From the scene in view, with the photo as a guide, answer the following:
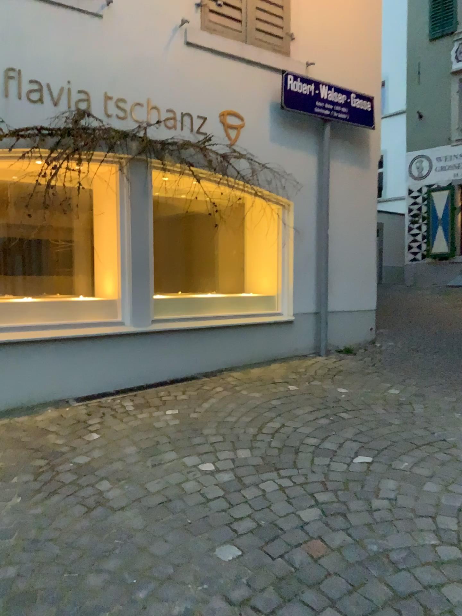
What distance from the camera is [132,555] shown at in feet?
6.46

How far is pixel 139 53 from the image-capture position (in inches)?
158

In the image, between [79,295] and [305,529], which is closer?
[305,529]

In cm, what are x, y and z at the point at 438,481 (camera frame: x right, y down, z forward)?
(99, 86, 244)

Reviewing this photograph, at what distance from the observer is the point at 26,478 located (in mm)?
2551

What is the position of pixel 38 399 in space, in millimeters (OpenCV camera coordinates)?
(-1378, 707, 3674)

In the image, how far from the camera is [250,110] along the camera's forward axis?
15.4 feet

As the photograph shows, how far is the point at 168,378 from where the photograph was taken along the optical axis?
13.9 feet

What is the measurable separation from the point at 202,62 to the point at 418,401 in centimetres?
325

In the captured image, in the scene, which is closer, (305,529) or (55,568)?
(55,568)

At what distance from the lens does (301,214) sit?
4.98 metres

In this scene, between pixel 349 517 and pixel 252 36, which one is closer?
pixel 349 517

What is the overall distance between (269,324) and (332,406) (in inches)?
58.9

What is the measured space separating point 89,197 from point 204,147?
3.57ft

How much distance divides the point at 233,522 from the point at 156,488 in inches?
18.4

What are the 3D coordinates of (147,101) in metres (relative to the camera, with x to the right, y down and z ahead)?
(-0.66, -1.59, 4.05)

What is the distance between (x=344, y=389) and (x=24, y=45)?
11.0 feet

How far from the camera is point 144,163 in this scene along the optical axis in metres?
4.09

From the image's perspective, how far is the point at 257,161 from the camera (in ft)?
15.4

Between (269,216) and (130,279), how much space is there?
149 cm

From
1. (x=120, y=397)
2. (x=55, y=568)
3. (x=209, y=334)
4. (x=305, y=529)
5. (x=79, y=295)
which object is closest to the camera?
(x=55, y=568)

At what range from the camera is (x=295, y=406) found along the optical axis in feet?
11.6

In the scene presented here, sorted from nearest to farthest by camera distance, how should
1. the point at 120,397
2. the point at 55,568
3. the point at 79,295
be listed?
1. the point at 55,568
2. the point at 120,397
3. the point at 79,295
